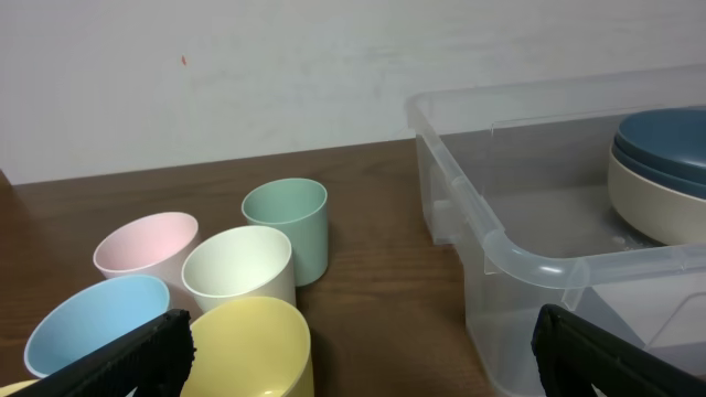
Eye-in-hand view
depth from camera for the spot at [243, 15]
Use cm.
Approx. 49.1 centimetres
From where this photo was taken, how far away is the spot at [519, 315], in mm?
Approx. 190 millimetres
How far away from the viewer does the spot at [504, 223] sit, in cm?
Approx. 38.4 centimetres
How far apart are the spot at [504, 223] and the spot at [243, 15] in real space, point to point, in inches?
Approx. 17.1 inches
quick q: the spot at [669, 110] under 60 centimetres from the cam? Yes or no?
Yes
